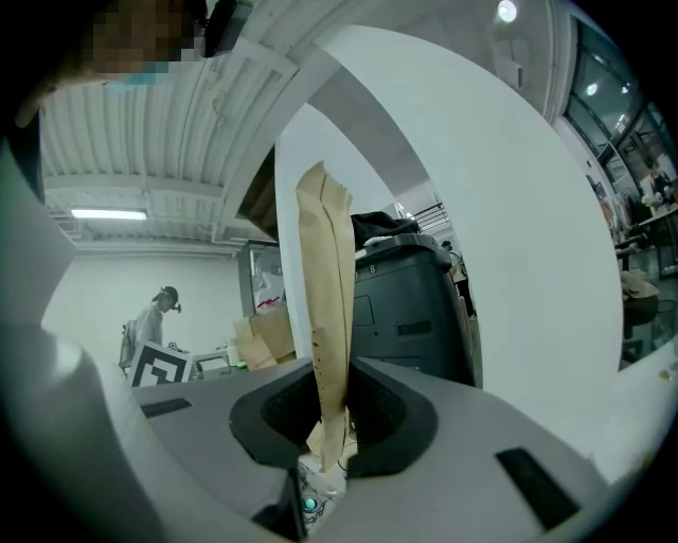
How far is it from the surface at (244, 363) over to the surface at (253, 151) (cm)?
175
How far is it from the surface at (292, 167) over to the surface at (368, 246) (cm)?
103
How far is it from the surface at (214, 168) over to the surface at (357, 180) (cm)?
176
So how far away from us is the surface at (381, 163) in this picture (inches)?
171
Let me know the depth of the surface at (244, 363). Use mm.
836
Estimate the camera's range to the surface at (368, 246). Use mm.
545
